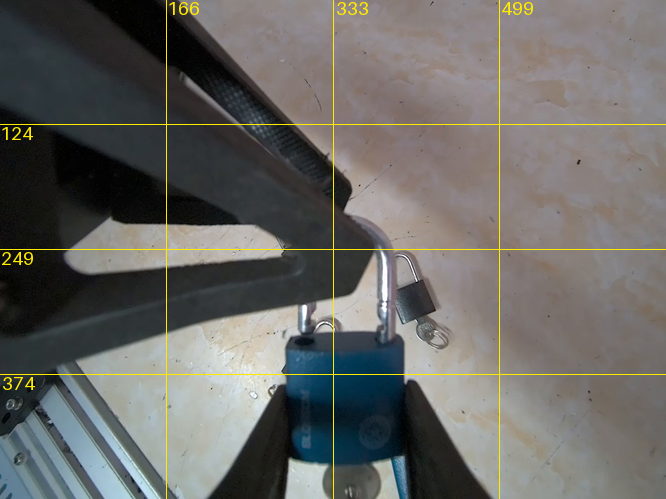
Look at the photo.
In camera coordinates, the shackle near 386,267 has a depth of 0.09 metres.
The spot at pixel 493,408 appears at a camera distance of 0.23 metres.
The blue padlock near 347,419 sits 0.08 metres from the camera.
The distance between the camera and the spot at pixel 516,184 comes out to 0.26 metres.
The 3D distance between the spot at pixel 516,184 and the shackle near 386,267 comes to 0.24 metres.
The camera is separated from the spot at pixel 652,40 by 0.26 metres.
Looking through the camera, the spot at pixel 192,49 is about 0.07 metres away.
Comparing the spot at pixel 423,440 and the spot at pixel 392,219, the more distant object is the spot at pixel 392,219.
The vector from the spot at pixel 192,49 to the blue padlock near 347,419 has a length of 0.10 metres.
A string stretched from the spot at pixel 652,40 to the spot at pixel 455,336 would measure 0.34 metres.
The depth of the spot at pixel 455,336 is 0.24 metres.
